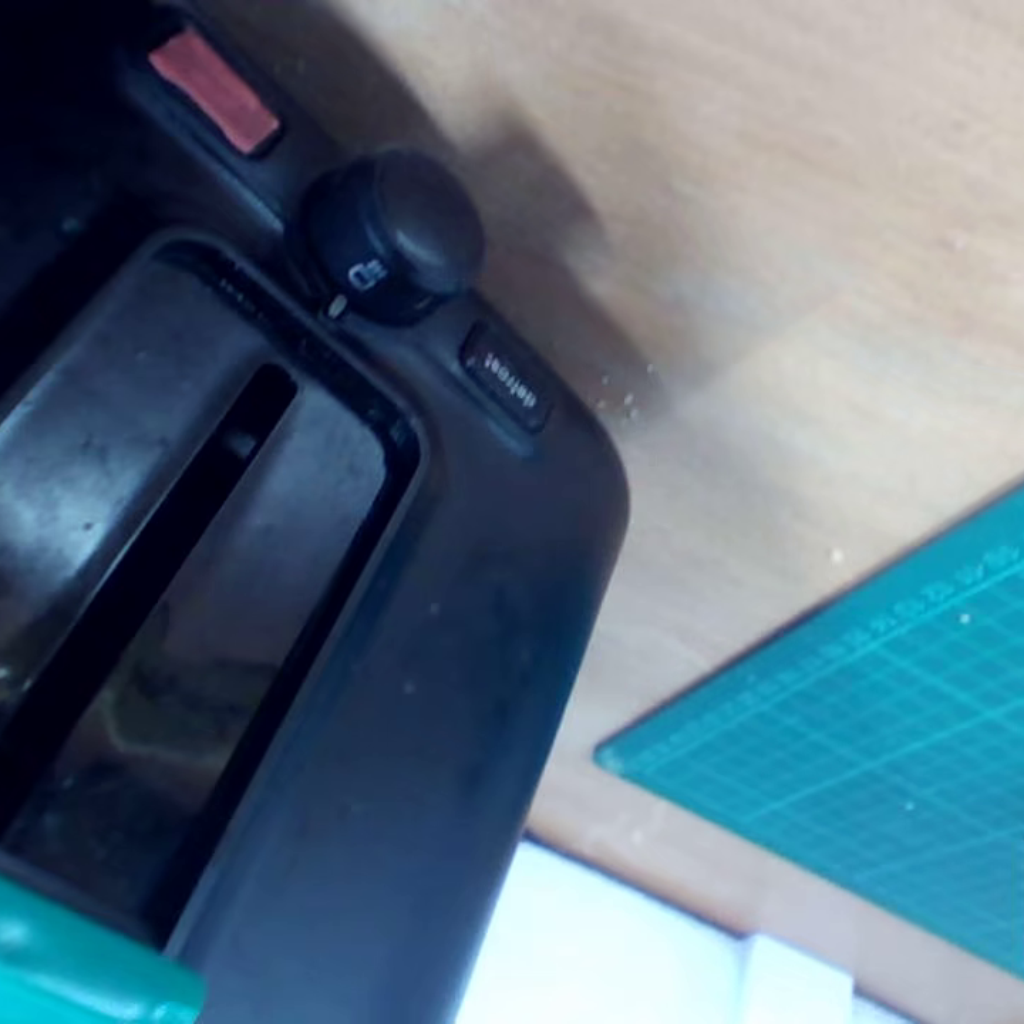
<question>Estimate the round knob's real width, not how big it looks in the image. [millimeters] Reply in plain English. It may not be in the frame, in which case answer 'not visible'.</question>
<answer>41 millimeters, roughly.</answer>
